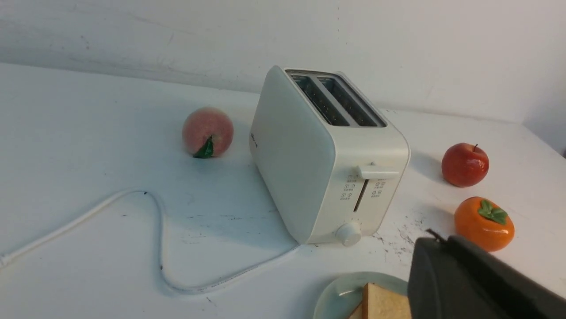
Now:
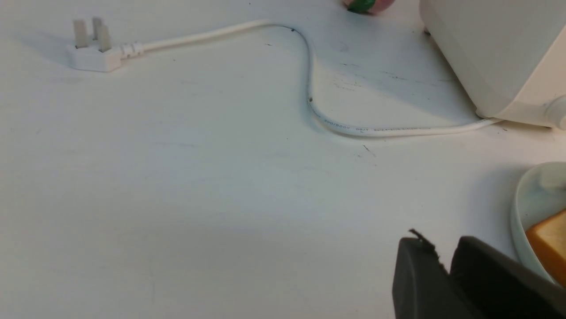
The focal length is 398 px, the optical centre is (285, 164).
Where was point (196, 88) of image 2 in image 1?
[63, 284]
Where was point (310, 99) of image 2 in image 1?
[161, 267]
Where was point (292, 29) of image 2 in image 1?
[145, 192]
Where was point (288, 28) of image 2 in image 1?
[142, 192]
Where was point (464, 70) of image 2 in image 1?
[281, 206]
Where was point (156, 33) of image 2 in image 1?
[21, 232]
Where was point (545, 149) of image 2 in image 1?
[344, 256]
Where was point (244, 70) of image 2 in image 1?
[104, 250]
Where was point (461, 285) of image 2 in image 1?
on the gripper
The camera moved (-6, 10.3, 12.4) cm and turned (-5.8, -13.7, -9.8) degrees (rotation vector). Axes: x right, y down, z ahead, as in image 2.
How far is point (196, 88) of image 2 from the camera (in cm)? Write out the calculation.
Same point in image 1: (63, 284)
Lens distortion: small
Corrected for the turn = (63, 284) rotated by (5.8, 13.7, 9.8) degrees = (166, 205)
Parallax in y = 205 - 88 = 117 px
Pixels from centre = 205 - 164 = 41 px
Depth = (focal length * move down - pixels from centre * move ahead) / parallax = (398 * 10.3 - 41 * 12.4) / 117 = (4099.4 - 508.4) / 117 = 3591 / 117 = 30.7 cm
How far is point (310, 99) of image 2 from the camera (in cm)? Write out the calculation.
Same point in image 1: (161, 267)
Lens distortion: small
Corrected for the turn = (161, 267) rotated by (5.8, 13.7, 9.8) degrees = (250, 208)
Parallax in y = 208 - 99 = 109 px
Pixels from centre = 208 - 164 = 44 px
Depth = (focal length * move down - pixels from centre * move ahead) / parallax = (398 * 10.3 - 44 * 12.4) / 109 = (4099.4 - 545.6) / 109 = 3553.8 / 109 = 32.6 cm
